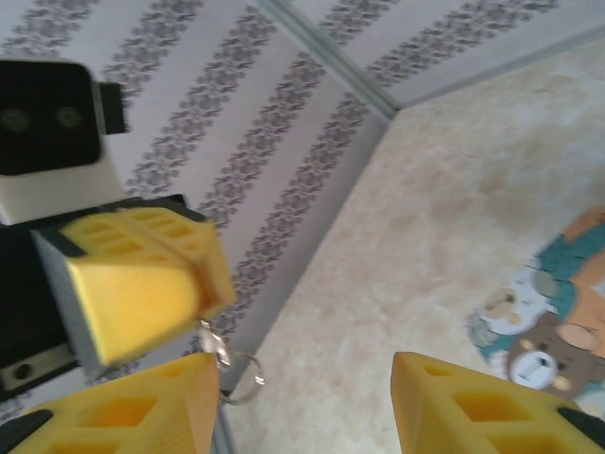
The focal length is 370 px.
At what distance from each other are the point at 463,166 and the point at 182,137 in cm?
50.8

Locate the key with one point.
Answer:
[210,339]

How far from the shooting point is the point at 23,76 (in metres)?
0.135

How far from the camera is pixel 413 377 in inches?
3.03

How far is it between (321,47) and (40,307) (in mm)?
775

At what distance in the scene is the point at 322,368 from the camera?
524 millimetres

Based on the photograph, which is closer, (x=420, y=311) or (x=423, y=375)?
(x=423, y=375)

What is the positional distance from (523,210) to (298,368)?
15.12 inches

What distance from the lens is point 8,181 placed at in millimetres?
140

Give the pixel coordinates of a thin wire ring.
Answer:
(243,380)

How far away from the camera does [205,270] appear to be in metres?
0.112

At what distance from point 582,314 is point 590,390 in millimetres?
44

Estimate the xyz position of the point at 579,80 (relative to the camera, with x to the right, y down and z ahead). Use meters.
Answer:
(0.318, -0.172, 0.422)

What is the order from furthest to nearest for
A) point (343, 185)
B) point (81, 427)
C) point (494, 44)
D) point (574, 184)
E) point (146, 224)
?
point (343, 185) → point (494, 44) → point (574, 184) → point (146, 224) → point (81, 427)

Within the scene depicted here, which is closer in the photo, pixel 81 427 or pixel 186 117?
pixel 81 427

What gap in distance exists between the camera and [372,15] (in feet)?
2.159

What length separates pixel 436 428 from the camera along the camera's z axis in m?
0.066

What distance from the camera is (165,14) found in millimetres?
691

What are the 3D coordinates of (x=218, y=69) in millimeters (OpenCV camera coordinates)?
(-166, -319, 732)
